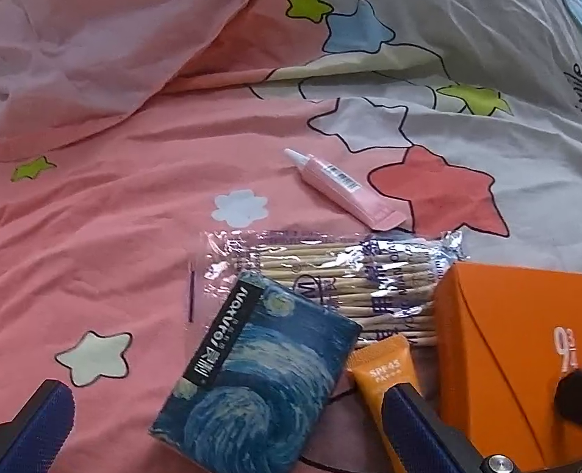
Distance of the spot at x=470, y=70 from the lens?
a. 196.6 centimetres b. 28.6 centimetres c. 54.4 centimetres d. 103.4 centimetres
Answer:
b.
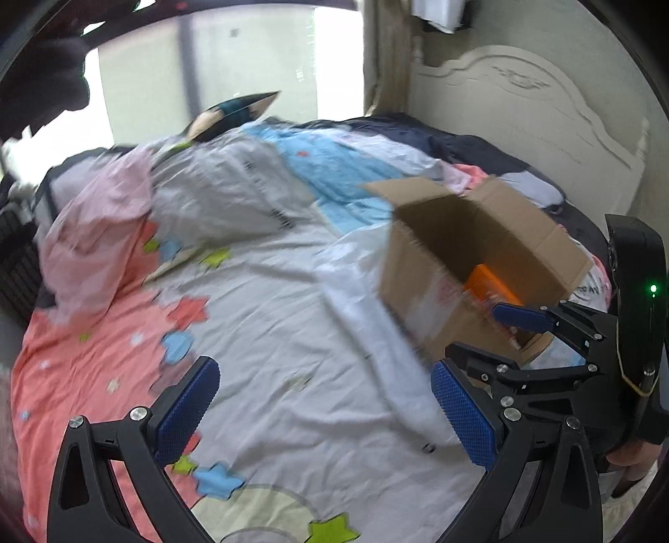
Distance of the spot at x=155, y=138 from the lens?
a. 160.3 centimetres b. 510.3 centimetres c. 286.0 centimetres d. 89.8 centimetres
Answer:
d.
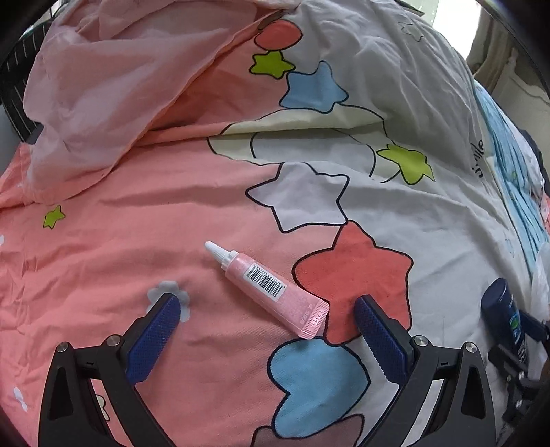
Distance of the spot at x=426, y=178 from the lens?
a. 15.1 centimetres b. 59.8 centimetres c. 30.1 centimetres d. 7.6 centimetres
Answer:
a.
